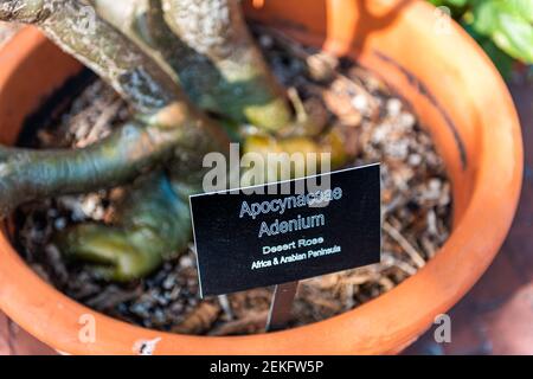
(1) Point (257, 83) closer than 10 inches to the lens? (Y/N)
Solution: N.
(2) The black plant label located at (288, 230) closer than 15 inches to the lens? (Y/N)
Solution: N.
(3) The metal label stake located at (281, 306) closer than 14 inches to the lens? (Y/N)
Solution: N.
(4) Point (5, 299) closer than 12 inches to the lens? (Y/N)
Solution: N.
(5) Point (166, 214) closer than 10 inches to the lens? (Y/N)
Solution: N.
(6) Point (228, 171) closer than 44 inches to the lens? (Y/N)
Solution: Y.
